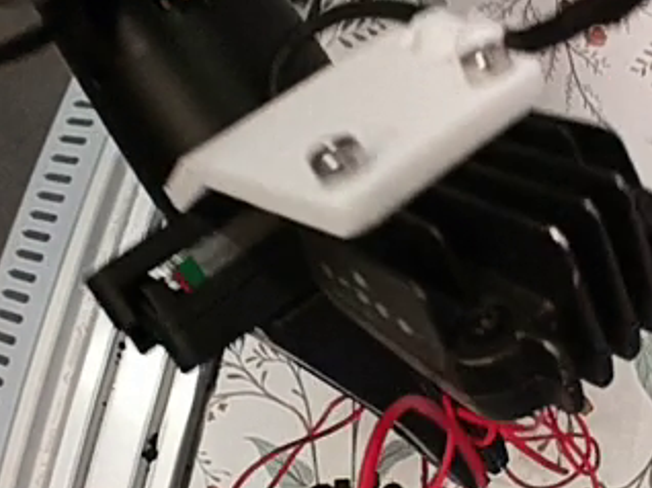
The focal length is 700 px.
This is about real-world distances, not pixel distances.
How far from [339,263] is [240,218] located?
0.148 feet

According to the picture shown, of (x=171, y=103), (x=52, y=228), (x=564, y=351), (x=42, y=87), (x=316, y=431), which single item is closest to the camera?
(x=564, y=351)

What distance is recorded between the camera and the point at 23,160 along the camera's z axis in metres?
0.360

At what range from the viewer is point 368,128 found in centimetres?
8.9

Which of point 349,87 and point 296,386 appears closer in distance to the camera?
point 349,87

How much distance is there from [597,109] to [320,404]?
0.183 metres

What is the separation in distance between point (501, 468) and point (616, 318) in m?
0.116

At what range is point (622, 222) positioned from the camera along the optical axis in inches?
2.86

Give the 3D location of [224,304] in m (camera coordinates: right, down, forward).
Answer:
(-0.020, 0.012, 0.134)

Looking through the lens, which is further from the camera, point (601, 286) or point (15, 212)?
point (15, 212)

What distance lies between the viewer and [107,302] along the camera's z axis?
0.438 ft

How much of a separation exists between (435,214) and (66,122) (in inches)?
12.83

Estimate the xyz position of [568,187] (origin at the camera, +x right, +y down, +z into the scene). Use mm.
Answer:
(27, -6, 76)

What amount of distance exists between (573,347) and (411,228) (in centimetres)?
2.3

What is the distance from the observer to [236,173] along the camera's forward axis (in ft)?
0.331

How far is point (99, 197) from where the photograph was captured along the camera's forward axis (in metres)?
0.342

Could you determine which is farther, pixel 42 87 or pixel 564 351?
pixel 42 87

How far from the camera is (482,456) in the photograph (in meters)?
0.173

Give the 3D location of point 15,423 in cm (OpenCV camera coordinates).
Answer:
(-14.9, 9.0, 31.1)

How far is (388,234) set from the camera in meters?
0.083

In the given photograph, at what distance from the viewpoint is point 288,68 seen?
14.8 centimetres

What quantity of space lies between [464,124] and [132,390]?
0.856 feet

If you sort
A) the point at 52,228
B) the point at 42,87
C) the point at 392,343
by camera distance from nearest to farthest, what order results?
the point at 392,343 < the point at 52,228 < the point at 42,87
